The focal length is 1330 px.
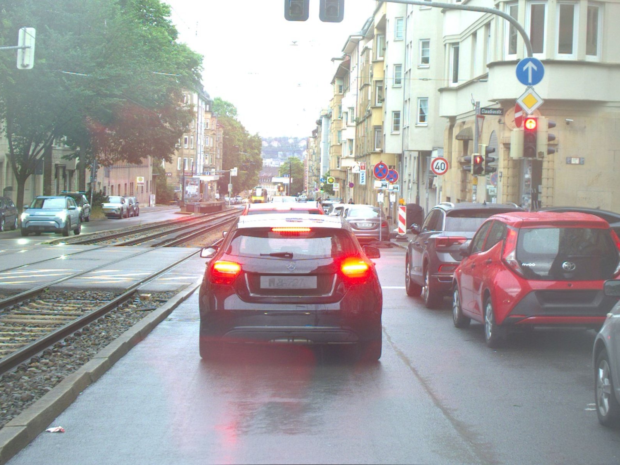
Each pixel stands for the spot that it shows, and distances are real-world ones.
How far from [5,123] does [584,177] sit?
32860 mm

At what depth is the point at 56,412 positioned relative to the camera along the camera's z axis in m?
9.21

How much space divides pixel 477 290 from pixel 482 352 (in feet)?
4.71

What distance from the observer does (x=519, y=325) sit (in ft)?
45.9

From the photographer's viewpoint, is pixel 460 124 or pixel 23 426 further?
pixel 460 124

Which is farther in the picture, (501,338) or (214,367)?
(501,338)

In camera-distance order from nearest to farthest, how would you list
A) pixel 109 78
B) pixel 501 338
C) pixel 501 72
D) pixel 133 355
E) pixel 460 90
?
pixel 133 355 < pixel 501 338 < pixel 501 72 < pixel 460 90 < pixel 109 78

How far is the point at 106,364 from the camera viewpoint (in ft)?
39.0

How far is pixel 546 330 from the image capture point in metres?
14.2

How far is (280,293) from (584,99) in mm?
27943

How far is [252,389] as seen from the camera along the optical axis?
1100 cm

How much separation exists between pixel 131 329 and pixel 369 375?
4044 millimetres

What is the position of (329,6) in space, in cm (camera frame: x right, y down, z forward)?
(40, -452, 2673)

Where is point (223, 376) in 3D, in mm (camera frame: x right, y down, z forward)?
(-769, 1276, 11860)

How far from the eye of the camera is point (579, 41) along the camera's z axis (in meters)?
43.8

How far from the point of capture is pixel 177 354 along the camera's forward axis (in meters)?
13.2

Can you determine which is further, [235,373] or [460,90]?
[460,90]

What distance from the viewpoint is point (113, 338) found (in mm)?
14498

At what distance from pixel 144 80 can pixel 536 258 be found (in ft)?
171

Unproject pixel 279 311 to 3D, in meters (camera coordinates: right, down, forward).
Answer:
(-0.28, 0.73, 12.34)

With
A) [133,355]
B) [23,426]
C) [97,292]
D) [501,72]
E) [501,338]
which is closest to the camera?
[23,426]

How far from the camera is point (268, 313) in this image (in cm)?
1225

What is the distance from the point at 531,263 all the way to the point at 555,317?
621mm
